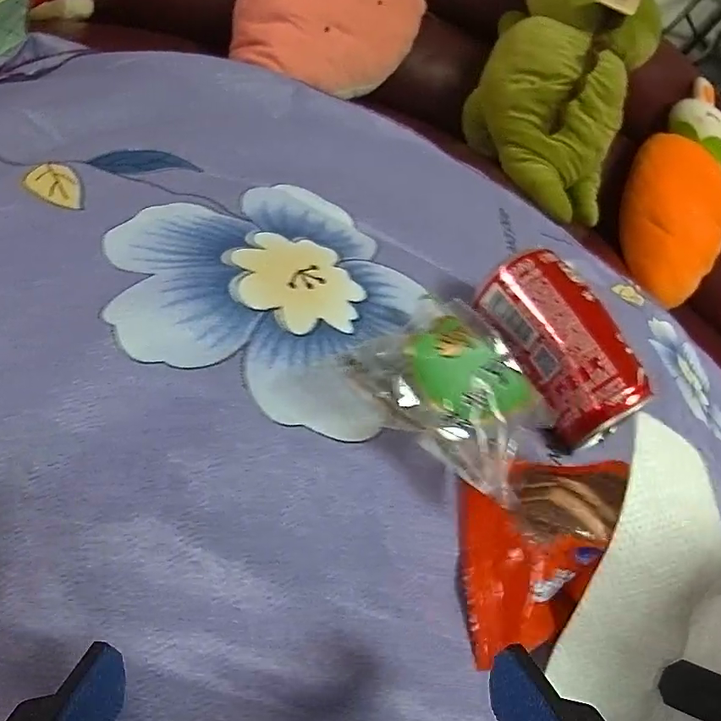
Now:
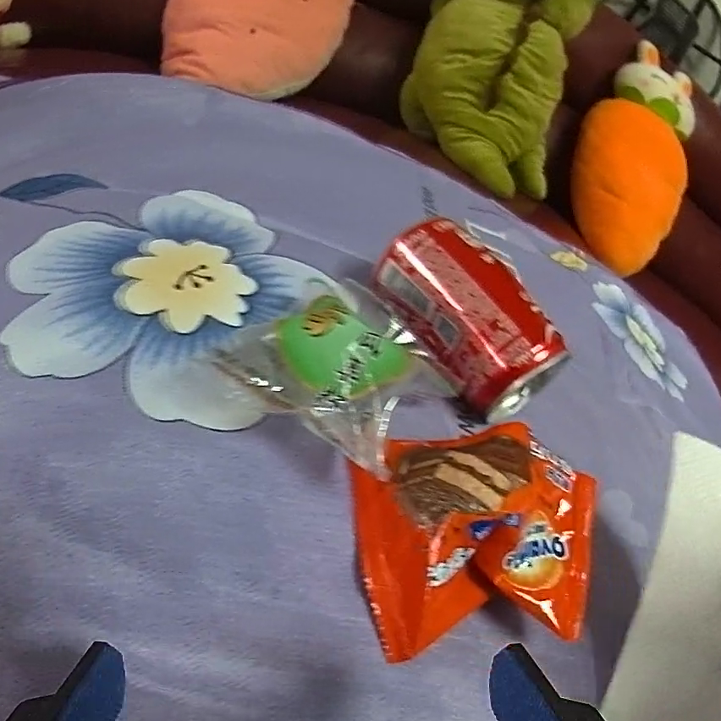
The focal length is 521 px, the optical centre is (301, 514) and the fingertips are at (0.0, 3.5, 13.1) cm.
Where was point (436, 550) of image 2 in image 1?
[541, 571]
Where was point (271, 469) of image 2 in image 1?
[391, 485]
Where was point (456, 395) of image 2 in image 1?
[551, 426]
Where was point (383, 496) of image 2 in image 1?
[492, 518]
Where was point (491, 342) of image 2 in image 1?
[590, 379]
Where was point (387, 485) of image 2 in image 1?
[505, 511]
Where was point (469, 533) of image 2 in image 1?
[573, 557]
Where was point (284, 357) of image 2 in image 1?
[415, 375]
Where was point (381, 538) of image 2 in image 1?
[486, 558]
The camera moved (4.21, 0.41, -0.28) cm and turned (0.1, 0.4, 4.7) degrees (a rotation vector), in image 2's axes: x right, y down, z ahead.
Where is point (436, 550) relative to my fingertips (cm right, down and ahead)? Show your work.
Match in image 1: (541, 571)
Lens distortion: too large to triangulate
Depth ~ 16.6 cm
Right of the camera = (x - centre x) * depth / focal length = (436 - 301) * 16.6 / 521 = 4.3 cm
Down from the camera = (y - centre y) * depth / focal length = (550 - 514) * 16.6 / 521 = 1.1 cm
From the fingertips = (right, down, depth) - fingertips = (4.3, 1.1, 16.6) - (0.0, 3.5, 13.1) = (4.3, -2.4, 3.5) cm
Between the fingers? no
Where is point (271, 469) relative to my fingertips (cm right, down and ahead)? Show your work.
Match in image 1: (391, 485)
Lens distortion: small
Without the rotation = (391, 485) rotated by (-0.1, -0.4, -4.7) degrees = (385, 479)
Parallax in x = 385 - 271 = 114 px
Pixels from centre = 385 - 301 = 84 px
Depth = (focal length * move right - pixels from centre * move ahead) / parallax = (521 * 4.21 - 84 * (-0.28)) / 114 = (2193.41 - (-23.52)) / 114 = 2216.93 / 114 = 19.4 cm
Right of the camera = (x - centre x) * depth / focal length = (271 - 301) * 19.4 / 521 = -1.1 cm
Down from the camera = (y - centre y) * depth / focal length = (469 - 514) * 19.4 / 521 = -1.7 cm
From the fingertips = (right, down, depth) - fingertips = (-1.1, -1.7, 19.4) - (0.0, 3.5, 13.1) = (-1.1, -5.2, 6.3) cm
Between the fingers? no
